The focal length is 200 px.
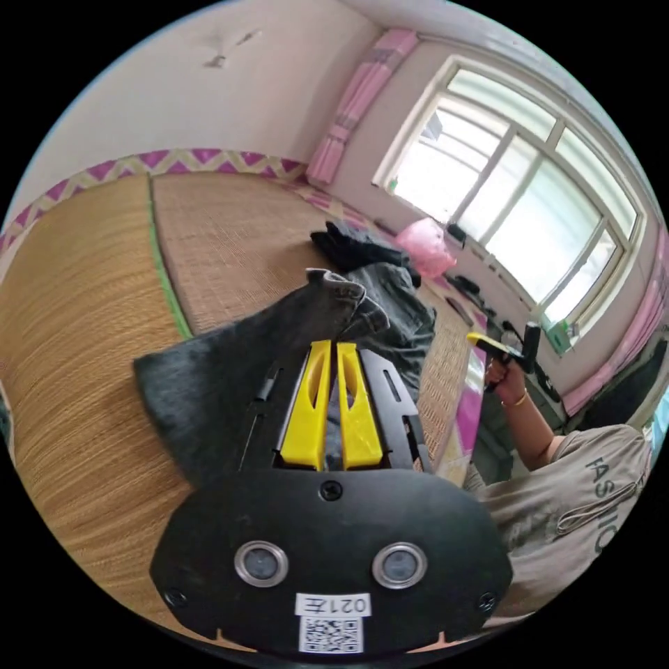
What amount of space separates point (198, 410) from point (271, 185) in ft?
4.780

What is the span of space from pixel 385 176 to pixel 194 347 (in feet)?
5.813

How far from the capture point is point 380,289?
523mm

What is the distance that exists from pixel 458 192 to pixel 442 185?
13.3cm

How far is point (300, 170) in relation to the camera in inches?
57.88

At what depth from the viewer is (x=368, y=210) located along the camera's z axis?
1.409m

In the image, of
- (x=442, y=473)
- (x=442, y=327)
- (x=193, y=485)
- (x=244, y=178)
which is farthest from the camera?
(x=244, y=178)

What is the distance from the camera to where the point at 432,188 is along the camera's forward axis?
1.169 metres

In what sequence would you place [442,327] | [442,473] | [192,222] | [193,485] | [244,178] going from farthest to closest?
[244,178]
[442,327]
[192,222]
[442,473]
[193,485]

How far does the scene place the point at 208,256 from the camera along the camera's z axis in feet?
1.285

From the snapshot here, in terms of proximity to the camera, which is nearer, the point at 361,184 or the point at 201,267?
the point at 201,267

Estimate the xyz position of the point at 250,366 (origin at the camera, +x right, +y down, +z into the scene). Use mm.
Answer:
(-119, 37, 257)

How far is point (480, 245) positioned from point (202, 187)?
177.7 centimetres

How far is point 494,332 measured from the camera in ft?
3.659

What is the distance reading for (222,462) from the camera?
17.6 cm

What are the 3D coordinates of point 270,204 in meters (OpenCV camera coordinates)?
(-0.316, -0.646, 0.786)

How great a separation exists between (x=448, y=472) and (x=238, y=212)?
3.284ft

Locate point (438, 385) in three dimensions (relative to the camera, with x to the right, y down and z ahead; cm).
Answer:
(25.3, 11.5, 44.3)

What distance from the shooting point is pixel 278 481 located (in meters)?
0.048

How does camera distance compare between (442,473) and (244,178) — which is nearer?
(442,473)

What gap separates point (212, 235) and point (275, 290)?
296mm

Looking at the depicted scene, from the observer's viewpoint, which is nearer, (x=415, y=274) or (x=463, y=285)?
(x=415, y=274)

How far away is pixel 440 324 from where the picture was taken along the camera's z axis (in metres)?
0.660
